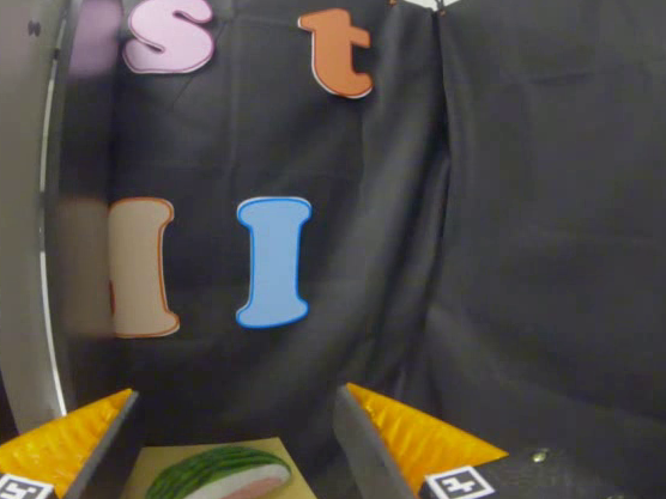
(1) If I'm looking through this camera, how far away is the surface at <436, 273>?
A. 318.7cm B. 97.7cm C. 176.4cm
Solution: B
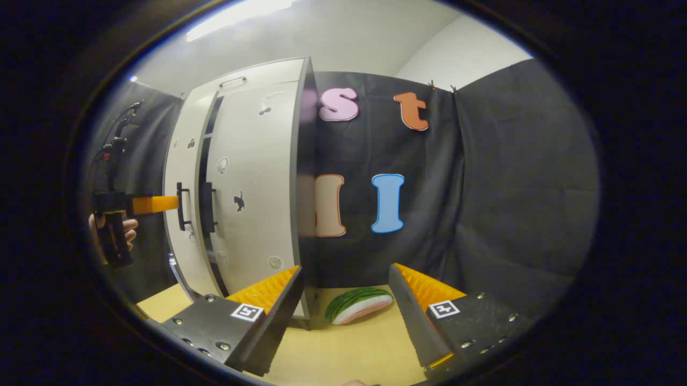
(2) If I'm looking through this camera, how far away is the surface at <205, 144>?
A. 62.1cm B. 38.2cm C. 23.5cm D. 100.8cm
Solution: B
